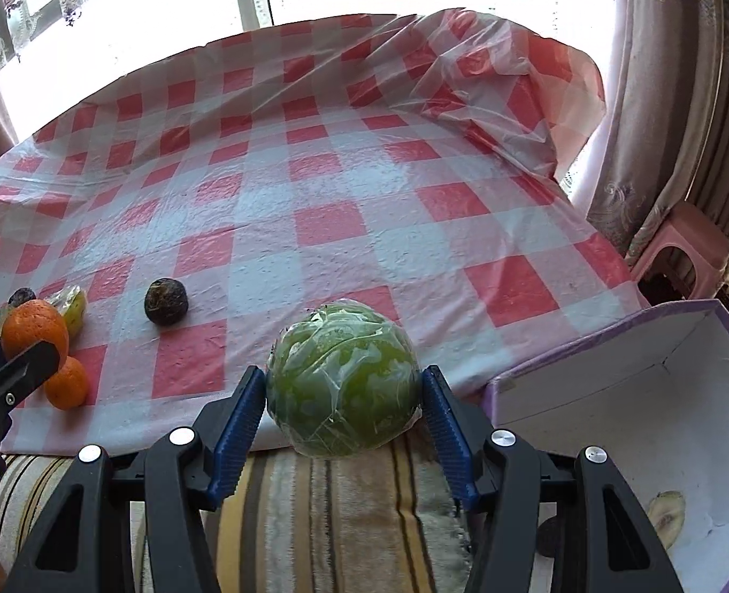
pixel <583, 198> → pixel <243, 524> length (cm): 122.1
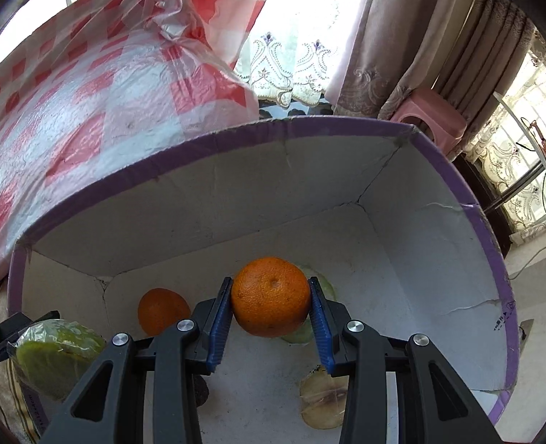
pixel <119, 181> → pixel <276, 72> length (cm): 95.8
